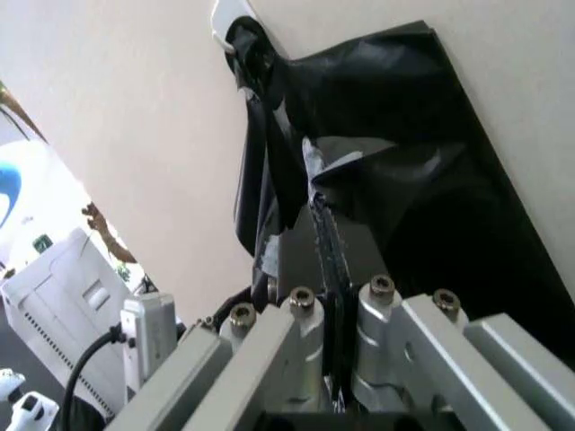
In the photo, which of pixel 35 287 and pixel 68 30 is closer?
pixel 68 30

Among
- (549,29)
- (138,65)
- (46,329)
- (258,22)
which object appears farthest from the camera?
(46,329)

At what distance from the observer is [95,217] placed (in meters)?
1.141

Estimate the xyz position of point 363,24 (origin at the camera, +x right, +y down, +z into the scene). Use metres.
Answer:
(0.073, -0.135, 0.270)

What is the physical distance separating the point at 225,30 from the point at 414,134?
0.731 ft

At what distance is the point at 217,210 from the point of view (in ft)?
1.603

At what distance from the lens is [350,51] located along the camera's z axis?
267 millimetres

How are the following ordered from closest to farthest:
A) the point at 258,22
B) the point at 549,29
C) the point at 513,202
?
the point at 549,29
the point at 513,202
the point at 258,22

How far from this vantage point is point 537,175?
0.257 m

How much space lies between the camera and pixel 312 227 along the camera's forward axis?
0.426ft

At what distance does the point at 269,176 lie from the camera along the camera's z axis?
32.3 centimetres

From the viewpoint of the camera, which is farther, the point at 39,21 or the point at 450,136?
the point at 39,21

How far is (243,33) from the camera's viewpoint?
0.304 metres

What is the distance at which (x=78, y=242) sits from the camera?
119.4 centimetres

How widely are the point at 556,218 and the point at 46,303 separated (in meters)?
1.421

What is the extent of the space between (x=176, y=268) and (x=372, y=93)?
0.524 m

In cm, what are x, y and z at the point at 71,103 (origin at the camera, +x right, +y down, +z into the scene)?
(-40.9, -16.4, 55.0)

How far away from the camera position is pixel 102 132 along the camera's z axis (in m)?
0.544

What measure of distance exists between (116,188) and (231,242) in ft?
0.956

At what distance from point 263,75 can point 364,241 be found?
230 millimetres

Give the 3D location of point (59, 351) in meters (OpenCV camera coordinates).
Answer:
(-0.834, 0.371, 1.063)

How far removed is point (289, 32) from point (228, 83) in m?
0.100

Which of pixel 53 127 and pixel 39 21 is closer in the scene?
pixel 39 21
